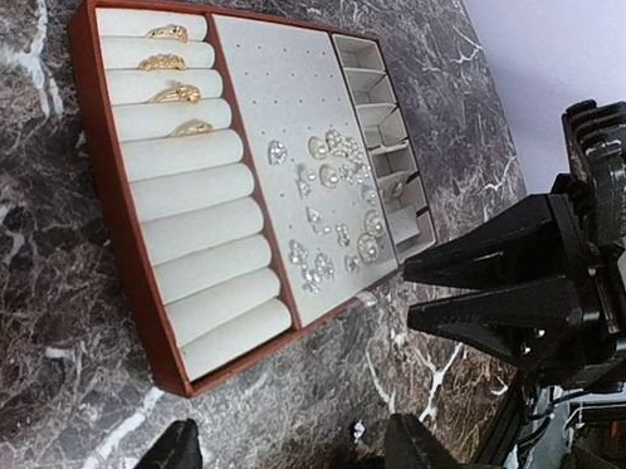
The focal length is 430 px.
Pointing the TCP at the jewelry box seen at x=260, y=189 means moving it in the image up.
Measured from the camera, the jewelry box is 7 inches away.
